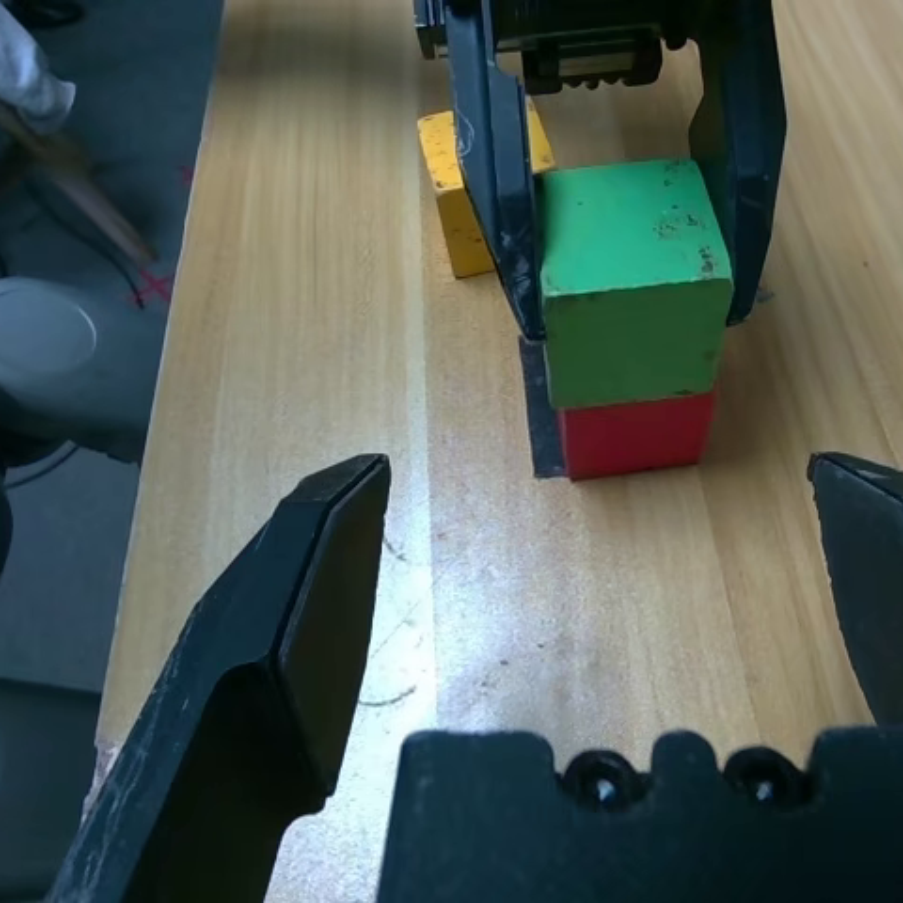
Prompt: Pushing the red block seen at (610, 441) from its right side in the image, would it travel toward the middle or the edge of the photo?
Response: the middle

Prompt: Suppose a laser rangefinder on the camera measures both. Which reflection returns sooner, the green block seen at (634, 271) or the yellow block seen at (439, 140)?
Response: the green block

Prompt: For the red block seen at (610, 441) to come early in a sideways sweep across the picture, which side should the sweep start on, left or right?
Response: right

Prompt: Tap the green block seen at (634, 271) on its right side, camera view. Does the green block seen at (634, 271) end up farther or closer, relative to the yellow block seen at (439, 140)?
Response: closer

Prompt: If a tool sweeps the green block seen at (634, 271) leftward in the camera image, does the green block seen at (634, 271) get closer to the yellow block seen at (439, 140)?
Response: yes

